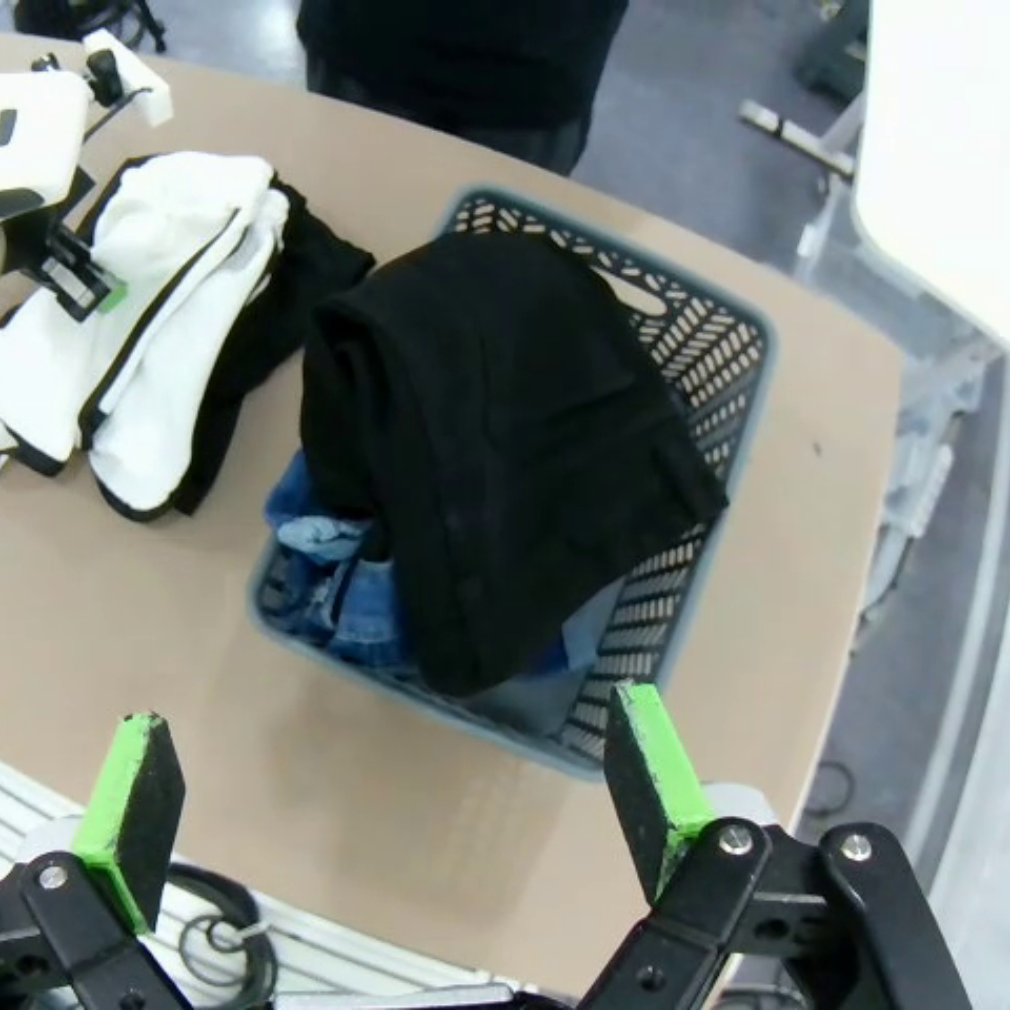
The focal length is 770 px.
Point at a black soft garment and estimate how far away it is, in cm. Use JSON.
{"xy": [491, 415], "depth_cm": 36.7}
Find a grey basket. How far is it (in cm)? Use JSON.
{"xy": [710, 341], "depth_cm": 48.5}
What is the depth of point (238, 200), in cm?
47.2
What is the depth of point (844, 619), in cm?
53.5
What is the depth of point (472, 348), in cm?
35.0
